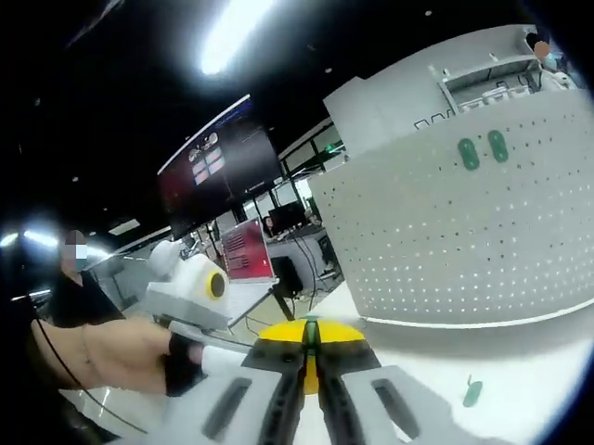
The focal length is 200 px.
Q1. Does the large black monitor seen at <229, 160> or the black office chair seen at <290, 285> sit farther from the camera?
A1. the black office chair

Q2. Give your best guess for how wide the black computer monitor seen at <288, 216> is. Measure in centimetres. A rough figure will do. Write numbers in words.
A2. thirty-six centimetres

